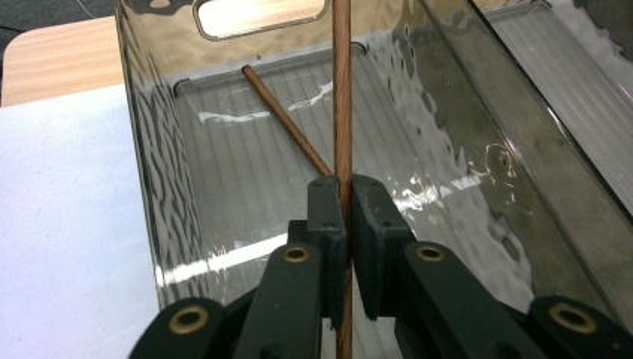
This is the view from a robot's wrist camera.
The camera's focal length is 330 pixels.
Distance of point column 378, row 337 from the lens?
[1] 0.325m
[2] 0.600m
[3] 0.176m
3
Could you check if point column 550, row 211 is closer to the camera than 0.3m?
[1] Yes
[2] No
1
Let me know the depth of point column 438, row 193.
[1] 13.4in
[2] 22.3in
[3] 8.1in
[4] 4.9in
3
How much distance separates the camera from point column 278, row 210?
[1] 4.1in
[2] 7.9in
2
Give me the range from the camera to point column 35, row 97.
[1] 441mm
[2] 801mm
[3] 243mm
3
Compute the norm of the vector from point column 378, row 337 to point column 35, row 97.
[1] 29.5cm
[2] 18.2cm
1
